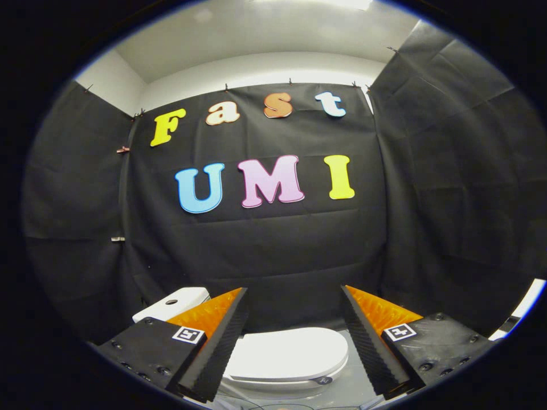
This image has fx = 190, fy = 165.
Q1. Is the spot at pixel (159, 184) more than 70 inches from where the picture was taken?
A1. no

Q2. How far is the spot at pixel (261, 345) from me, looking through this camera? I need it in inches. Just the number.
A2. 20.5

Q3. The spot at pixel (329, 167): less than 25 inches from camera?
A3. no

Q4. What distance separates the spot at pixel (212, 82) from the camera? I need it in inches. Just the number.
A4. 54.5

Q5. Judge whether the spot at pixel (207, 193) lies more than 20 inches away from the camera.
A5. yes

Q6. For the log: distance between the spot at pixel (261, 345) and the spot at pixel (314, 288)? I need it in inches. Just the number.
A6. 22.2

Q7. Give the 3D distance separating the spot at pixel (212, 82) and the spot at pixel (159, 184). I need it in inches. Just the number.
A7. 49.9

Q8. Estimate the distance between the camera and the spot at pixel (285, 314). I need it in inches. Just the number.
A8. 38.1

